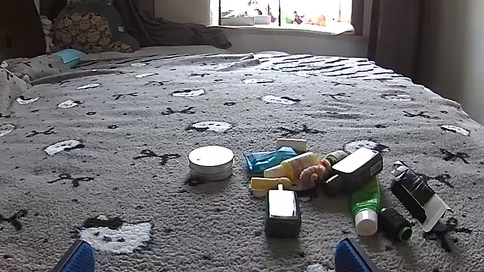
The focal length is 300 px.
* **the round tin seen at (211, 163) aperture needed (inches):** 2.6
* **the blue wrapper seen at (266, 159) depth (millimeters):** 456
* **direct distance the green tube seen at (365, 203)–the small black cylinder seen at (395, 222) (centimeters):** 5.4
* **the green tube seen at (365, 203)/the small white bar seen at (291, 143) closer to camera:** green tube
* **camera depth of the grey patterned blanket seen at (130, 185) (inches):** 16.8
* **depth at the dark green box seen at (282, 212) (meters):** 0.327
